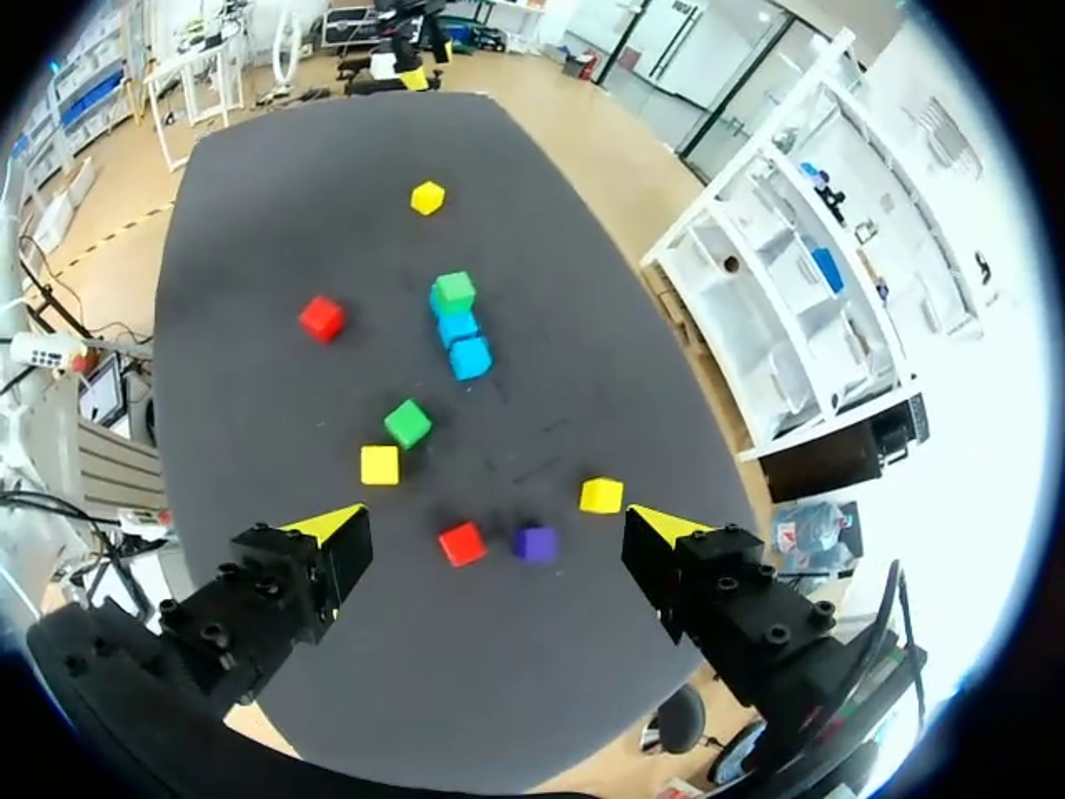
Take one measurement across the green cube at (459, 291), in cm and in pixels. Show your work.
Real size ≈ 4.1 cm
Edges: (434, 296), (475, 289)
Apparent size = sqrt((475 - 434)^2 + (296 - 289)^2) = 42 px
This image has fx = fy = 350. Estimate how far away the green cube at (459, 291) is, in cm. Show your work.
Depth = focal length * real size / apparent size = 350 * 4.1 / 42 = 34.2 cm
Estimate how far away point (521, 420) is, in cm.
36.6
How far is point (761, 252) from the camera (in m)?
1.127
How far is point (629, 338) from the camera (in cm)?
45.8
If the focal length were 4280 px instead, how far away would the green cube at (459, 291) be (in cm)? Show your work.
Depth = focal length * real size / apparent size = 4280 * 4.1 / 42 = 417.8 cm
